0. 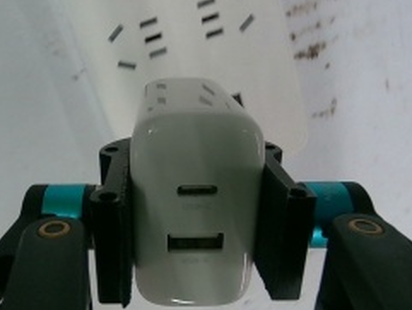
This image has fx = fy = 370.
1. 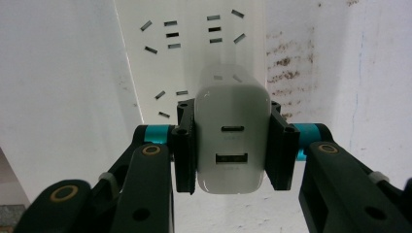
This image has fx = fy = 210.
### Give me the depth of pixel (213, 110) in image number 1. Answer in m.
0.086

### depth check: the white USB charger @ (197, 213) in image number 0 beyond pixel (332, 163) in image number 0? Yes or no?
no

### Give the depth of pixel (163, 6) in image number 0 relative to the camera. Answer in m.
0.154

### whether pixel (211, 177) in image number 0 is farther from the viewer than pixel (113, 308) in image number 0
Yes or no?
no

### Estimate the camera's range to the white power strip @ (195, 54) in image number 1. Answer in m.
0.129

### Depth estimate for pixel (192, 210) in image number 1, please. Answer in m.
0.207

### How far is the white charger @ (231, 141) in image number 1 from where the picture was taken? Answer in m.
0.090

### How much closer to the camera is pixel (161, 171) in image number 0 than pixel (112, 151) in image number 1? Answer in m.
0.095

